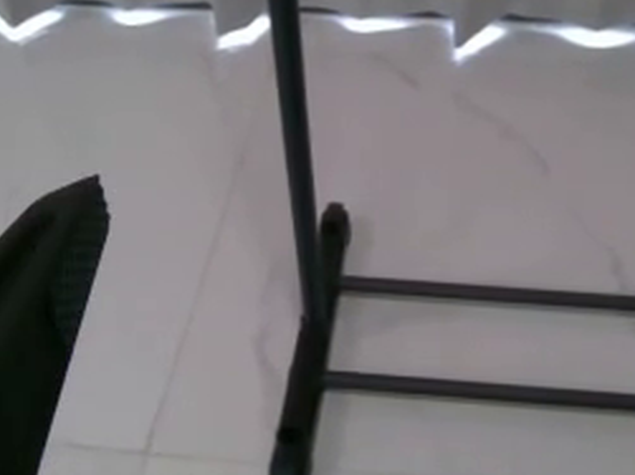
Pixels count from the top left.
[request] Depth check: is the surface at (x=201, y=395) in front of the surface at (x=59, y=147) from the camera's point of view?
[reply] yes
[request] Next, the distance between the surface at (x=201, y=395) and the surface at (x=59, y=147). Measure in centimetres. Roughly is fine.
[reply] ~52cm
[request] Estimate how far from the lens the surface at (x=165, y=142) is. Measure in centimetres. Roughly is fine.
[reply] ~124cm
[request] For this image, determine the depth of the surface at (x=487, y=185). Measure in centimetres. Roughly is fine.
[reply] ~114cm
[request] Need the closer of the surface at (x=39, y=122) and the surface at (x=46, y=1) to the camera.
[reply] the surface at (x=39, y=122)
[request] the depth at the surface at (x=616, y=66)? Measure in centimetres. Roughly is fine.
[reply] ~133cm
